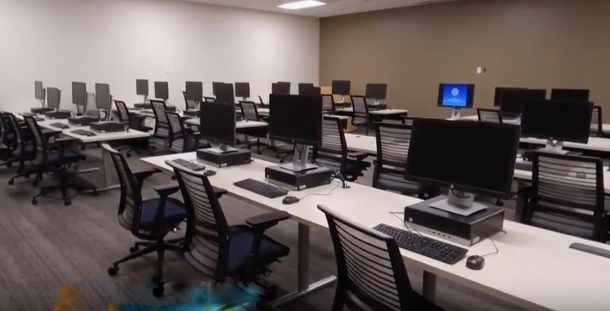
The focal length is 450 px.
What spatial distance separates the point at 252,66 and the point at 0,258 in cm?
852

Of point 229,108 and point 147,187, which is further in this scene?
point 147,187

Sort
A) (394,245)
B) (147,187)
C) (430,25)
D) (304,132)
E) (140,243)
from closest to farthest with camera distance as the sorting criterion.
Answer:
(394,245) → (304,132) → (140,243) → (147,187) → (430,25)

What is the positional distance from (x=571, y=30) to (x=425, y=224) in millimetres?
8093

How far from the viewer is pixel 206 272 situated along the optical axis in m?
2.31

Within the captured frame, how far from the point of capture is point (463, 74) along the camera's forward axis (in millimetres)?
9992

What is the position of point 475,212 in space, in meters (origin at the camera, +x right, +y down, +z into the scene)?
(0.78, 0.26, 2.04)

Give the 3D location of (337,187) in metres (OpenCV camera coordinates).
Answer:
(0.21, 0.21, 2.91)

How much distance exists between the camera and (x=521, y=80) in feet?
30.0

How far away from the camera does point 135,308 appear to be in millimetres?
2738

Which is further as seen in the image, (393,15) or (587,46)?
(393,15)

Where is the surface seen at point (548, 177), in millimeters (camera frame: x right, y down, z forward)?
(1615, 147, 2977)

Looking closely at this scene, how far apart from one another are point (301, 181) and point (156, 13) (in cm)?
800

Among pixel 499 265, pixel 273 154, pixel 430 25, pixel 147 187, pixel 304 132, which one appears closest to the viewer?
pixel 499 265

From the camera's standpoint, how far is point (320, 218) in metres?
2.29

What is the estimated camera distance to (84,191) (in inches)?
206

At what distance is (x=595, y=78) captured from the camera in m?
8.12

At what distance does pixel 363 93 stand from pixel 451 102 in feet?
14.8

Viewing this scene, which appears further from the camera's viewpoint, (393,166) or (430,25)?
(430,25)

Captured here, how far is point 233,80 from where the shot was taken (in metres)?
11.1

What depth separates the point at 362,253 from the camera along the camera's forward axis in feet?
5.41

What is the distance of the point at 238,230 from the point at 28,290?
1.51m

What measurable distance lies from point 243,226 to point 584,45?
810cm
